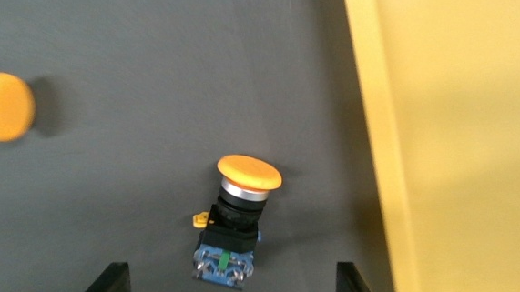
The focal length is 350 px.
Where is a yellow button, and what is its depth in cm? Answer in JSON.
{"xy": [3, 116], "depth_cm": 19.6}
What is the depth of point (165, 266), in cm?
24.1
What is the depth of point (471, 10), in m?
0.210
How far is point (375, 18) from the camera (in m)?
0.180
